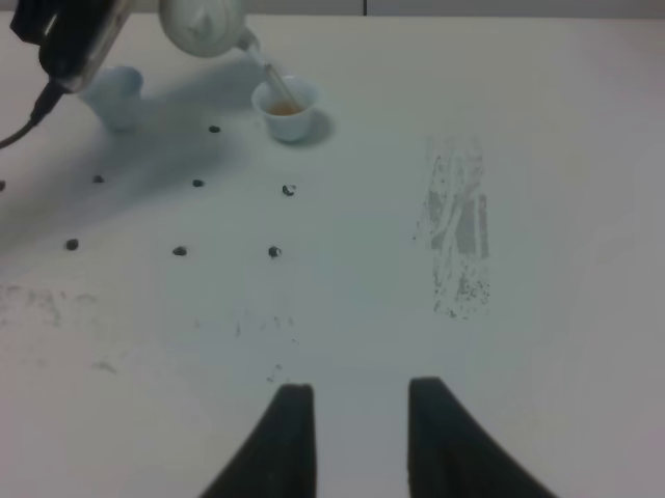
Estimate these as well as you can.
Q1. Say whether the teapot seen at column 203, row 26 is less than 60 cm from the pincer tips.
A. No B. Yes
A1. B. Yes

